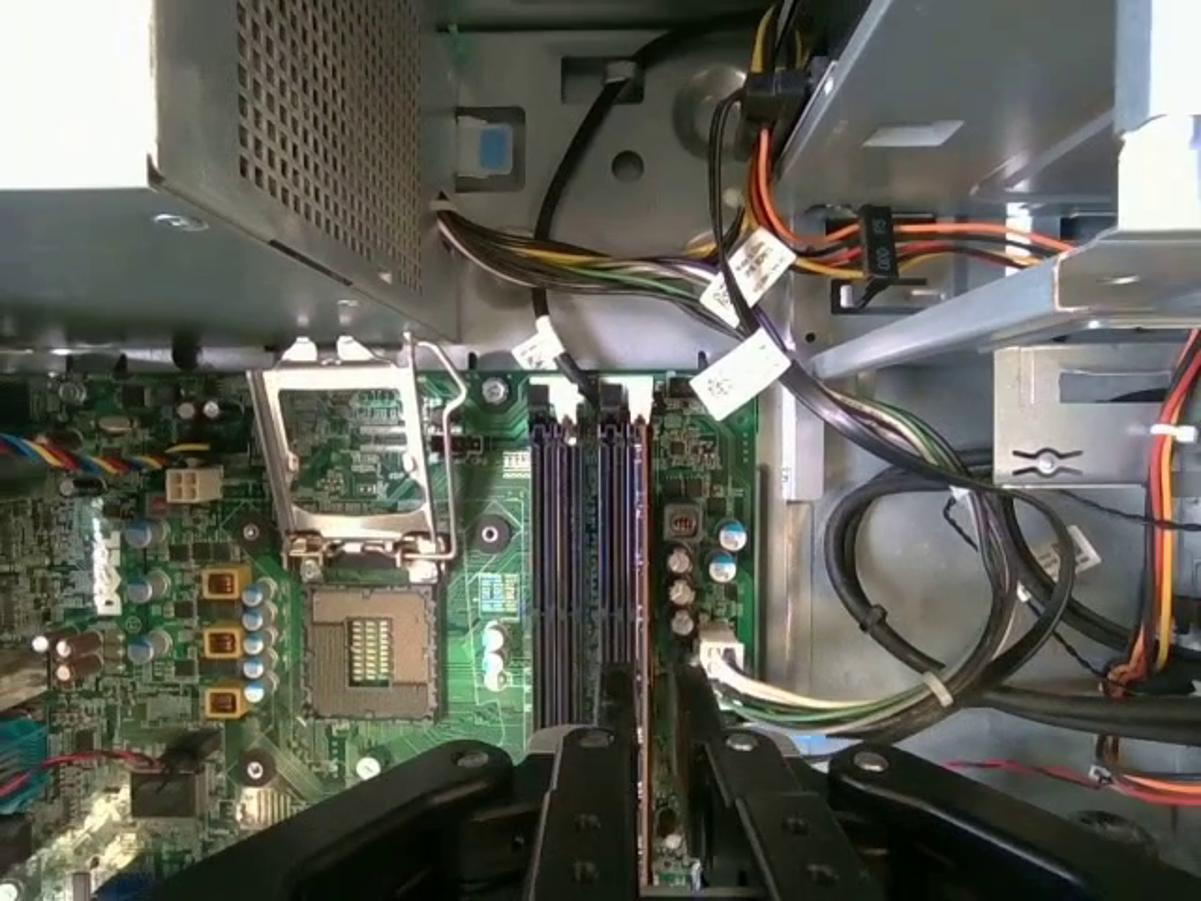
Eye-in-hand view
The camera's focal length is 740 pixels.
Switching this landscape shot to portrait by rotating it 90 degrees to the left, is the ram below or above the open CPU socket?
Above
If y counts upward from the bottom of the image, does min(y of the power supply, y of the open CPU socket) equal the y of the power supply?
No
Copying the photo's arrangement of the ram and the open CPU socket onto a shelf, which side would the ram occupy, left or right?
Right
If someone viewed this photo upside down, would the ram look higher than the power supply to them?
Yes
If the open CPU socket were put where the power supply is and the power supply where the open CPU socket is, would the power supply be moving toward the camera?
No
Is it correct to say that the power supply sits nearer to the camera than the open CPU socket?
Yes
